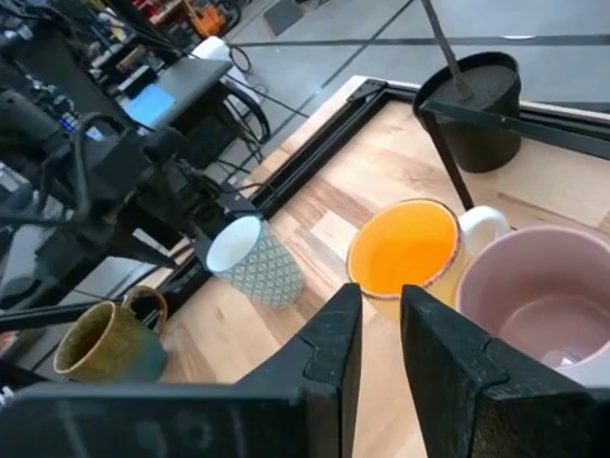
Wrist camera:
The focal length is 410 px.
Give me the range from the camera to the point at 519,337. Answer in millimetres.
It's about 296 millimetres away.
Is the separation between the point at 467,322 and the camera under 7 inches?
Yes.
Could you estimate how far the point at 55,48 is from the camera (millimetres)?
Close to 565 millimetres.
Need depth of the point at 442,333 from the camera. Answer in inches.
The depth is 2.8 inches.
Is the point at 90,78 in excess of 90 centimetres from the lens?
No.
